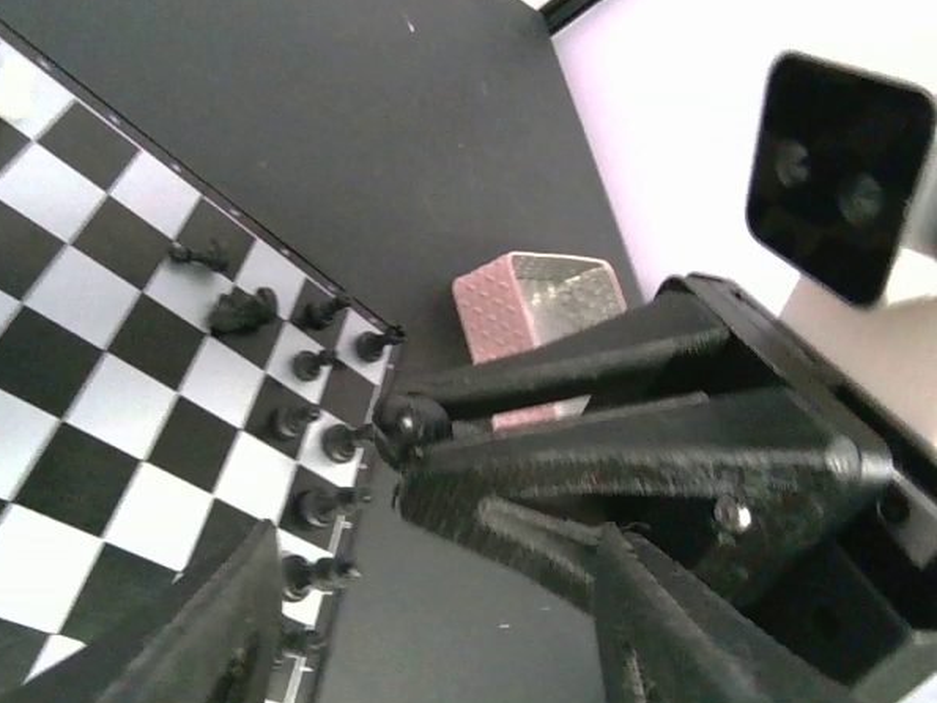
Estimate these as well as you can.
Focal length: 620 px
Question: How far forward along the gripper's pointing direction does the board located at (106, 451) sit relative to the gripper's fingertips? Report lengths in millimetres.
Answer: 113

Question: To grab the black pawn located at (309, 361), do I steer left or right?
Answer: left

Question: Say whether the arm needs to shift left or right to align with the board located at (106, 451).
Answer: left

Question: What's the approach-axis offset to the black pawn located at (309, 361) from the fingertips? Report lengths in millimetres.
Answer: 194

